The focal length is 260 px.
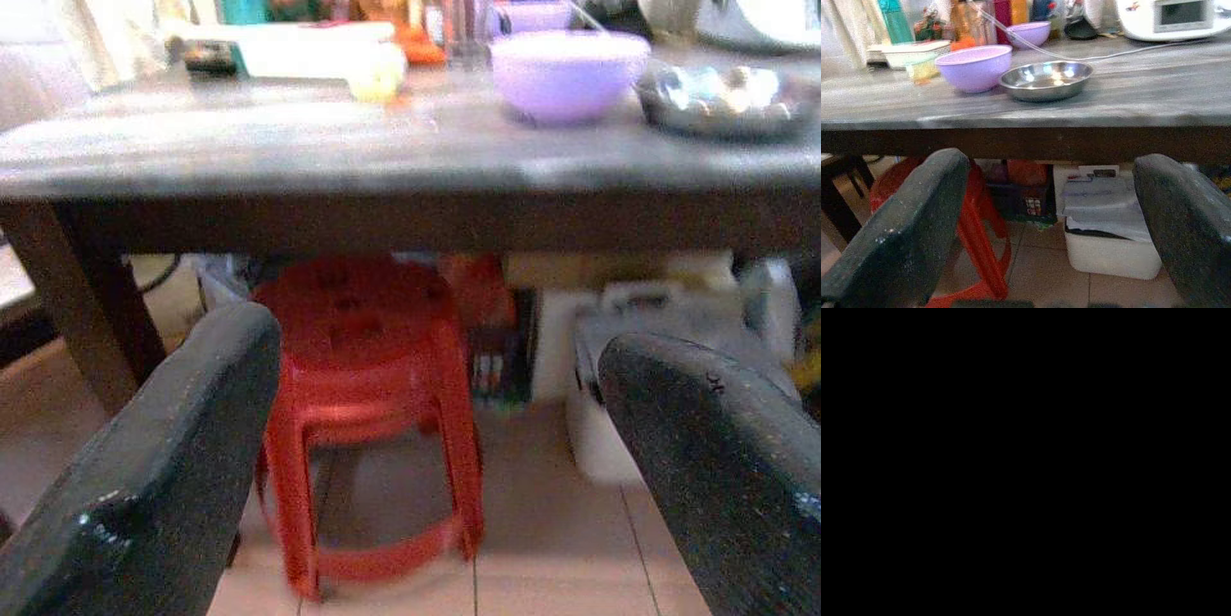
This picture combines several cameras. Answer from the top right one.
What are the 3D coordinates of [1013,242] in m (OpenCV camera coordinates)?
(-0.047, 0.369, 1.070)

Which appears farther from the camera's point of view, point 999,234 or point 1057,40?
point 999,234

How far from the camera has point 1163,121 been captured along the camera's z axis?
12.45 inches

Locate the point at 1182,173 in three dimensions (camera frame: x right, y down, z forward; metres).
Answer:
(0.047, 0.006, 0.079)

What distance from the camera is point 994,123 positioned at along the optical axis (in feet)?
1.23

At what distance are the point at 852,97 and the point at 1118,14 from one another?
2.155 feet

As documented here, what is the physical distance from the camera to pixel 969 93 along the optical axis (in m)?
0.48

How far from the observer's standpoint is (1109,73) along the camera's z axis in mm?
473

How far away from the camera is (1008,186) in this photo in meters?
1.08

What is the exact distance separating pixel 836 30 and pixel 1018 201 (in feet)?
3.23

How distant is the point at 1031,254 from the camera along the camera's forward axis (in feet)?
3.32

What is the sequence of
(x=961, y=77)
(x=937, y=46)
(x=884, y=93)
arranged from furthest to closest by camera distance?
(x=937, y=46)
(x=884, y=93)
(x=961, y=77)

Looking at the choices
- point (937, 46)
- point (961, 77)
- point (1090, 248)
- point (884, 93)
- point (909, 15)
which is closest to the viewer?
point (961, 77)

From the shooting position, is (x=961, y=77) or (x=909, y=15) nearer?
(x=961, y=77)

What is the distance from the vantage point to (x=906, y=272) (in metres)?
0.06

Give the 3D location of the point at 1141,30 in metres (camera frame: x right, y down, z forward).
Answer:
(0.275, -0.287, 0.619)

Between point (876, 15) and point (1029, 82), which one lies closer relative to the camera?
point (1029, 82)

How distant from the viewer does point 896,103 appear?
1.617 ft

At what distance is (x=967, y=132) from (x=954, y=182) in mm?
317

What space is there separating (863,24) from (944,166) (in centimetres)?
121.9

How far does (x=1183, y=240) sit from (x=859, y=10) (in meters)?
1.27

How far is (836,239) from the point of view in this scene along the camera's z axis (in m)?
0.77

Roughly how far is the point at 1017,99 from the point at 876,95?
1.119 ft
